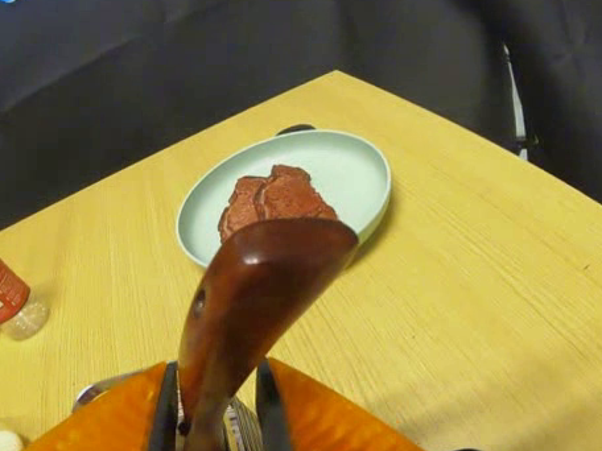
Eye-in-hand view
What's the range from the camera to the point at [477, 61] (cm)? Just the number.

67.6

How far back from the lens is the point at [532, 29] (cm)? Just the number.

52.0

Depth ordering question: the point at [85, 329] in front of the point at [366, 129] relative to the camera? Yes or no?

yes

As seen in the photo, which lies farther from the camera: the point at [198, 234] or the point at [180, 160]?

point at [180, 160]

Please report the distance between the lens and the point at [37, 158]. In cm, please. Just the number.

63.2

